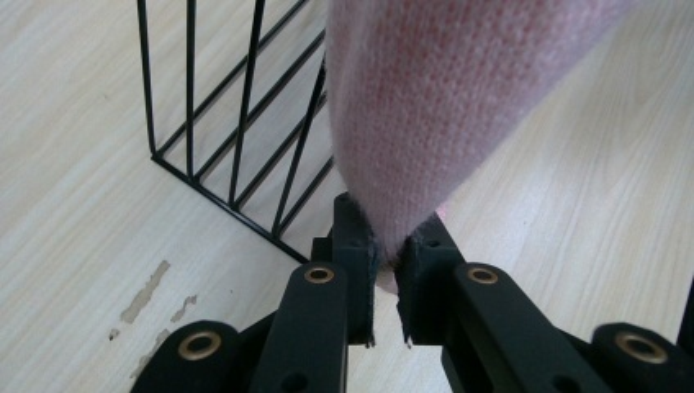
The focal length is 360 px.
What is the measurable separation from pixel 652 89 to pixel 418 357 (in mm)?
276

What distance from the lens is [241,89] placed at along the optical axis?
0.254 m

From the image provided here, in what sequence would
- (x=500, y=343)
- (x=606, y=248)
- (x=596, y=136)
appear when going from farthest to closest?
(x=596, y=136)
(x=606, y=248)
(x=500, y=343)

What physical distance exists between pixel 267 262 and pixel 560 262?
0.620 ft

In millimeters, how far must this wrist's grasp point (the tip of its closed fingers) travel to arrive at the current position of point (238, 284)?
133

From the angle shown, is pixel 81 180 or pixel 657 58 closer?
pixel 81 180

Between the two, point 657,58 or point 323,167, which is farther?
point 657,58

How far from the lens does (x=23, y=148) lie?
9.08 inches

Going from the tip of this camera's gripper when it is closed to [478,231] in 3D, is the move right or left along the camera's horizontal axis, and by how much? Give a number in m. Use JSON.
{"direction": "right", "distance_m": 0.077}

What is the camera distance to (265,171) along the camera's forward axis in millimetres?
236

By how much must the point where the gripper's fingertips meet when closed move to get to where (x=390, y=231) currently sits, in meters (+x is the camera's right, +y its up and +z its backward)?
(0.001, -0.001, 0.025)

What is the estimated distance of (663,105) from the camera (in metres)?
0.273

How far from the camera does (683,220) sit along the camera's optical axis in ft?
0.804

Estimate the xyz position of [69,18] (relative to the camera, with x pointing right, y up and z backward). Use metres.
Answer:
(-0.207, 0.133, -0.263)

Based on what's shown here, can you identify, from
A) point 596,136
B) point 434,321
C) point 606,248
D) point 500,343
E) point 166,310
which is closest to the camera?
point 500,343

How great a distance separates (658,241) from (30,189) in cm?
41.4

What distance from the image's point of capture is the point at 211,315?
0.679ft

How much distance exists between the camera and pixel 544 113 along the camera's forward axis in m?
0.265

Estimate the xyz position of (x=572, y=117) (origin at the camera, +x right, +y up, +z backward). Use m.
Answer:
(0.169, 0.060, -0.265)

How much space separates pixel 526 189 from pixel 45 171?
319 mm

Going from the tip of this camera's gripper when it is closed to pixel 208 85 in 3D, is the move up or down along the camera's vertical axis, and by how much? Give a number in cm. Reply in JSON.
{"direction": "up", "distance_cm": 8.7}

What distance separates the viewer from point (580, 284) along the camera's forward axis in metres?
0.228

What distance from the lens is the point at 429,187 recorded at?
7.7cm

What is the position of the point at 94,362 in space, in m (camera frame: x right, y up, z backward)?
(-0.141, -0.092, -0.196)

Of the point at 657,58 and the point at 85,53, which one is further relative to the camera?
the point at 657,58

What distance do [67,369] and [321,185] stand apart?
176 mm

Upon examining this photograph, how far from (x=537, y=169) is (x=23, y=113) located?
35.5cm
